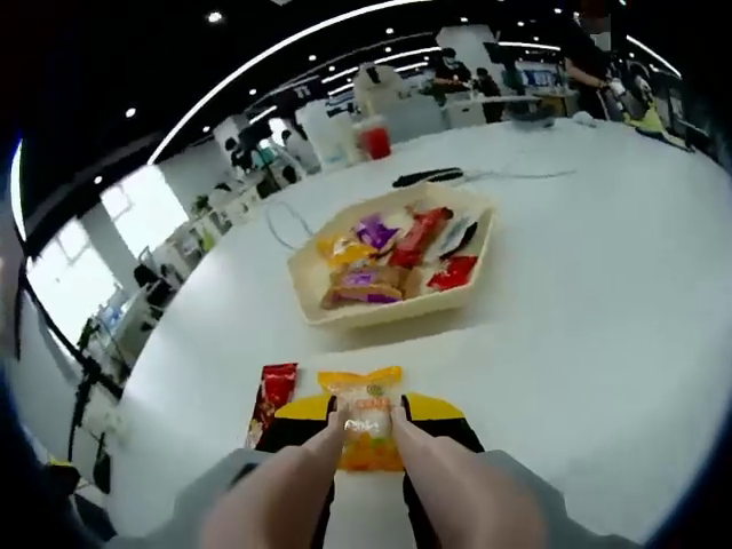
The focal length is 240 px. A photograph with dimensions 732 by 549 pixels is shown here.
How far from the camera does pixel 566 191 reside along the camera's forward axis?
21.7 centimetres

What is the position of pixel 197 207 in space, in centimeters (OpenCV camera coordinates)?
(-284.0, -125.7, 310.1)

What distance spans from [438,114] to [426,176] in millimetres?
1011

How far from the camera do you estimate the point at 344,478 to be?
10.5cm

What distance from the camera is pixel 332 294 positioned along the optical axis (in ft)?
0.676

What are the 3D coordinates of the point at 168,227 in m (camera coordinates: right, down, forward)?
(-4.235, -1.200, 3.688)

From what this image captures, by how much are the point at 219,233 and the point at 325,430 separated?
12.683 feet

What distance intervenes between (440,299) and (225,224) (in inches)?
148.67

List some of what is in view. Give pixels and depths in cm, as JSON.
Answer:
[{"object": "tray", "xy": [446, 300], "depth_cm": 15.3}]

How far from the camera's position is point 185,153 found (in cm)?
396.4

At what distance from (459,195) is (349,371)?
0.207 meters

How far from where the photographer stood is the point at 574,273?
0.140m

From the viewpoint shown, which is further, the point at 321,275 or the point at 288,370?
the point at 321,275

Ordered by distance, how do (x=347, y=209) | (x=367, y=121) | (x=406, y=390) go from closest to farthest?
(x=406, y=390), (x=347, y=209), (x=367, y=121)

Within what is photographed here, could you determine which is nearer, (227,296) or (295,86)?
(227,296)

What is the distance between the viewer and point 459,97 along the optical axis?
253.5 cm

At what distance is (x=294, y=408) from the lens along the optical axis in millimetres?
87

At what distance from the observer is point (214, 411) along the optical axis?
0.175 meters
